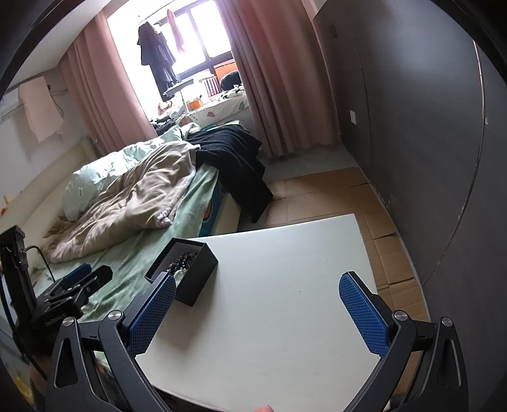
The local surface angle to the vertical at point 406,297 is 89°.
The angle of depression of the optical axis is 34°.
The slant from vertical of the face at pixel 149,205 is 67°.
